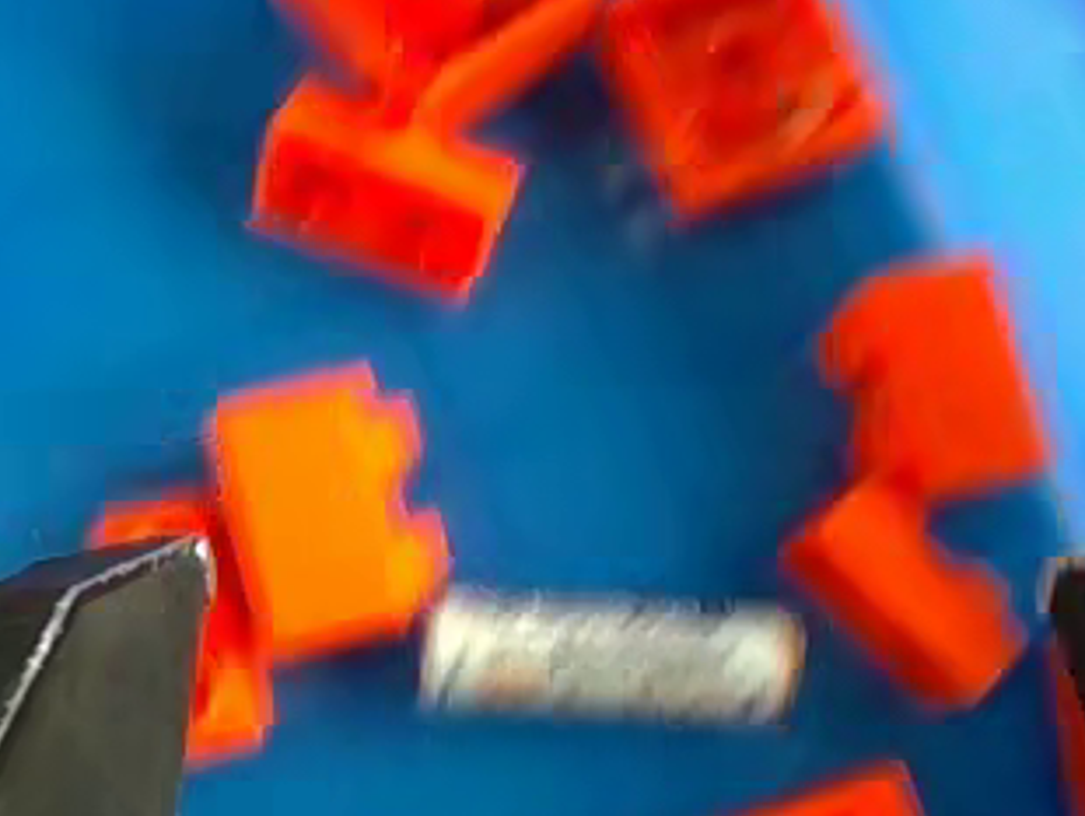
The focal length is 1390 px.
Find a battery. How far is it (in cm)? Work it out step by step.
Position in the image: (610, 660)
Edges: (425, 647), (799, 667)
Size in pixels = √((799 - 425)² + (667 - 647)²) = 375 px
Physical size ≈ 4.4 cm
Distance = focal length · physical size / size in pixels = 1390 · 4.4 / 375 = 16.3 cm
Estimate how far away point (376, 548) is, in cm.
15.7
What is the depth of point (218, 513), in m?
0.163
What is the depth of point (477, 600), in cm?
16.5
